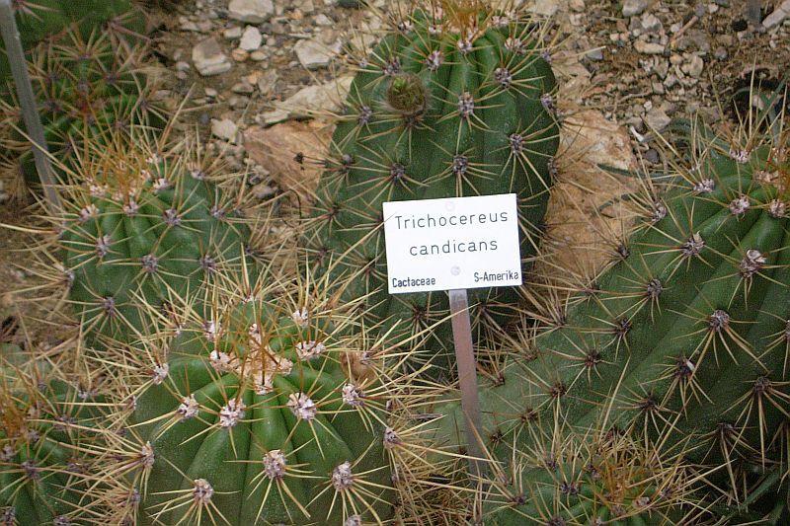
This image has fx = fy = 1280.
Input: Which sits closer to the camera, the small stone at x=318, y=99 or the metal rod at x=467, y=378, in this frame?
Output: The metal rod.
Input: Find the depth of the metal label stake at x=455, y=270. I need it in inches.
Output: About 36.6 inches.
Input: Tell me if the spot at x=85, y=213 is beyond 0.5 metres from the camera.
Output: Yes.
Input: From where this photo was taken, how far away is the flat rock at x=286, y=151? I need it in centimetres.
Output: About 127.7 centimetres.
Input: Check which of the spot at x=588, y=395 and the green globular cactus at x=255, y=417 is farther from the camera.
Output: The spot at x=588, y=395.
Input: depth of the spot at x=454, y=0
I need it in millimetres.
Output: About 994 millimetres.
